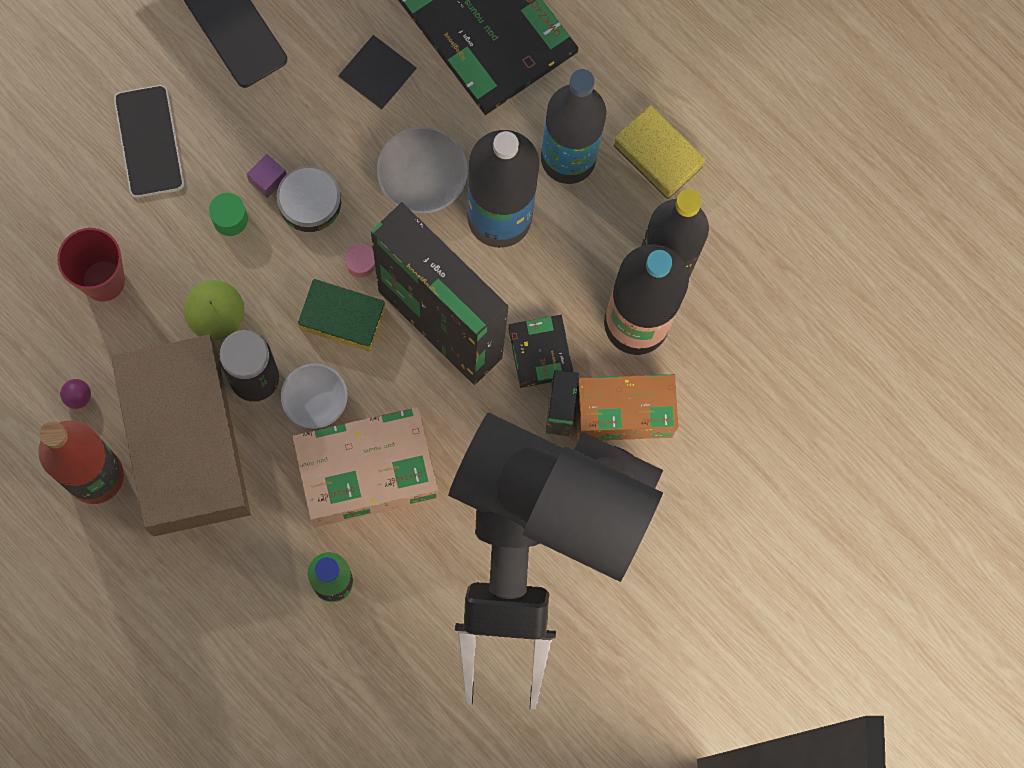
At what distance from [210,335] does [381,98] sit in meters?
0.410

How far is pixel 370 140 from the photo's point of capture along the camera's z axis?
9.327 ft

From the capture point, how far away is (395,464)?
267.9cm

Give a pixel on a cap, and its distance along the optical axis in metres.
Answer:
[360,260], 2.782 metres

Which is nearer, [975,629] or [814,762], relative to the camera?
[814,762]

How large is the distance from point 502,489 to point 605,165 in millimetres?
736

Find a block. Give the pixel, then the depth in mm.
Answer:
[266, 175], 2791 mm

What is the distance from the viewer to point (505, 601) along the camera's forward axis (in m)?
2.322

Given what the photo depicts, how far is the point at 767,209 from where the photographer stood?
111.80 inches

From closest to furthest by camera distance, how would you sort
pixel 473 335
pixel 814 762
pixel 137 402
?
1. pixel 814 762
2. pixel 473 335
3. pixel 137 402

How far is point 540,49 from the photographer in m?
2.855

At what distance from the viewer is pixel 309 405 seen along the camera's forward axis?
2.761m

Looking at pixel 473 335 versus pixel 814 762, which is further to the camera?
pixel 473 335

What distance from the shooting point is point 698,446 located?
2.769 metres

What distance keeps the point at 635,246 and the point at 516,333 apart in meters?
0.209

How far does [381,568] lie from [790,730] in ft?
1.869

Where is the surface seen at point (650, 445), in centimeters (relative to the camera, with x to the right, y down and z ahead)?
(18.4, 8.2, 276.8)

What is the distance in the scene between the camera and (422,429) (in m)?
2.690

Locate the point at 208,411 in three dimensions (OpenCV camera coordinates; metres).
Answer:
(-0.389, 0.035, 2.671)
